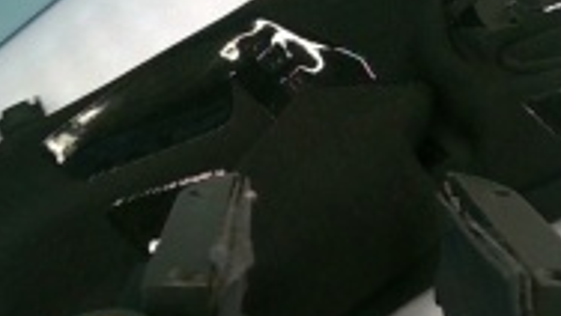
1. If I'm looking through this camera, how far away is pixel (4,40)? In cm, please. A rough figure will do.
19
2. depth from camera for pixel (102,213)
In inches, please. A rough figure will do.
5
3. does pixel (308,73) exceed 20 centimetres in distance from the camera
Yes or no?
No
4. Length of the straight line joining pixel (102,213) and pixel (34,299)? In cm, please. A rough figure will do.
2
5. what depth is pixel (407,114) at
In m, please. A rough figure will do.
0.13
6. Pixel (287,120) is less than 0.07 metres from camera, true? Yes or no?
No
